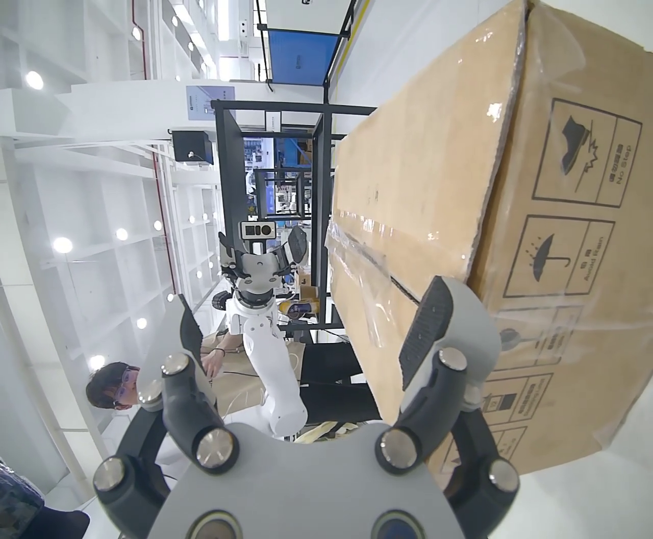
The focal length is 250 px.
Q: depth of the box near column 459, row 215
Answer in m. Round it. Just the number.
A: 0.10
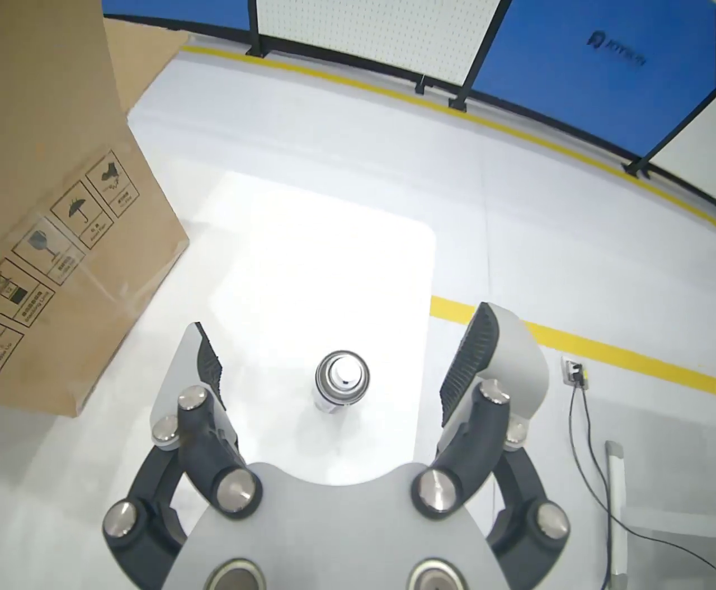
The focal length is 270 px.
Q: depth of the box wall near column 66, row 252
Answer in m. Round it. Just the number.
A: 0.20
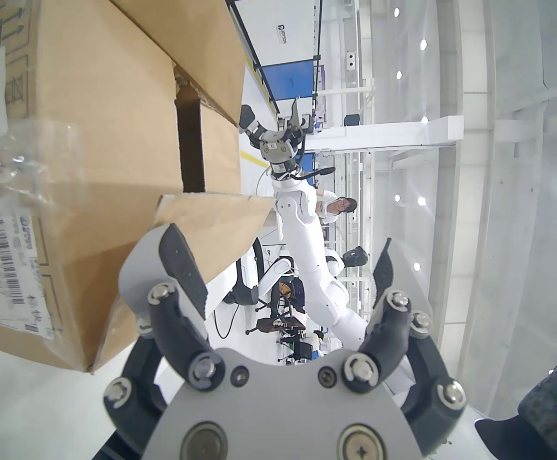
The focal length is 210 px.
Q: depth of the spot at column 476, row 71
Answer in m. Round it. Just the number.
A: 3.82
